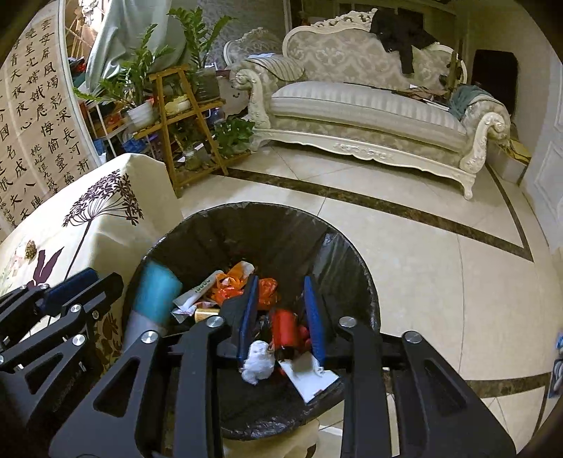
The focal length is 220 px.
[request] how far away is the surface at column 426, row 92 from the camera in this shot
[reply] 953 mm
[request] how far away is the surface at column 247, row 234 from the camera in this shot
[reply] 313 mm
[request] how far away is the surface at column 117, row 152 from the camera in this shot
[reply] 1035 mm
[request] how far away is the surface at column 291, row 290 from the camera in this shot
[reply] 270 mm
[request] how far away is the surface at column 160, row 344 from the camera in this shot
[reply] 62 mm
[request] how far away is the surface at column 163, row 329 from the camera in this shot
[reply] 205 mm
